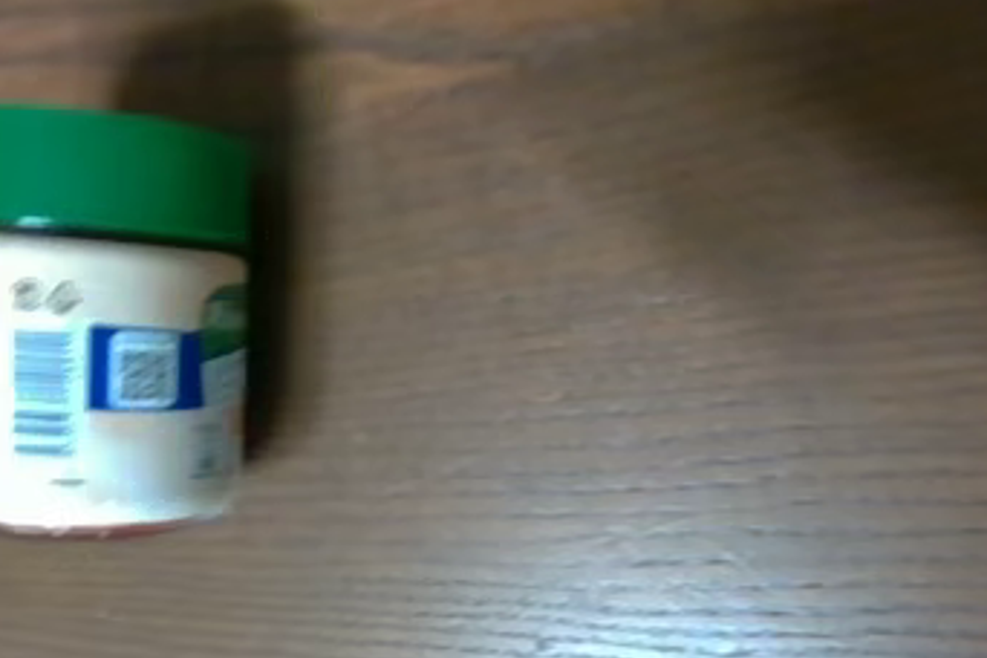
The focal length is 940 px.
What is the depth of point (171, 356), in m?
0.187
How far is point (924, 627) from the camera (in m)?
0.187
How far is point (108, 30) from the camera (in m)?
0.241
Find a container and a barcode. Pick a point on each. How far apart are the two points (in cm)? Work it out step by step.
Container: at (85, 301), depth ≈ 17.9 cm
Barcode: at (41, 347), depth ≈ 17.7 cm
Offset across the image ≈ 1.2 cm
Depth offset = 17.9 − 17.7 = 0.2 cm
Straight-line distance = √(offset across the image² + depth offset²) = √(1.2² + 0.2²) = 1.2 cm
